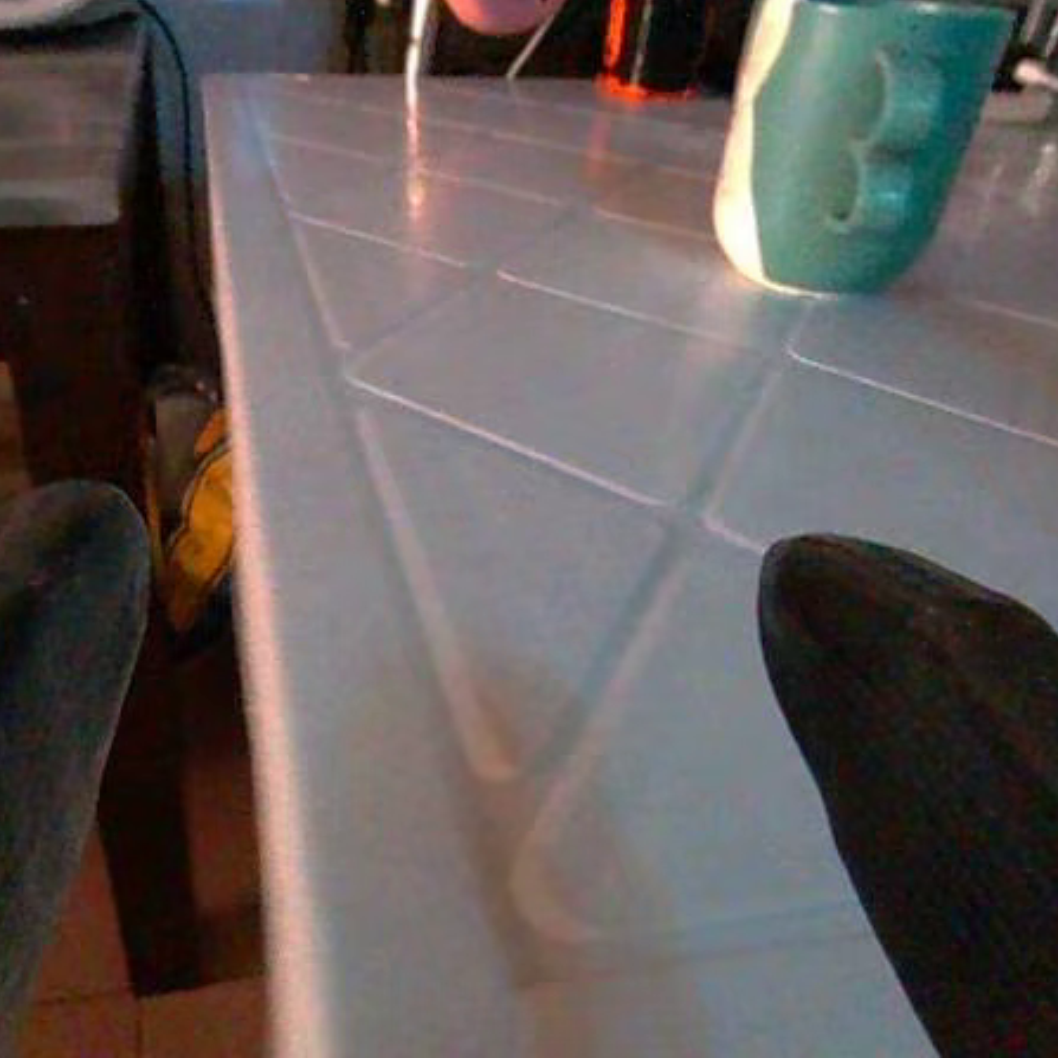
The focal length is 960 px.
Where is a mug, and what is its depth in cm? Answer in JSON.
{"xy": [860, 93], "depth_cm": 27.9}
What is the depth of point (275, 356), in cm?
27.1
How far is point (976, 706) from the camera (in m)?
0.07
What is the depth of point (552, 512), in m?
0.21
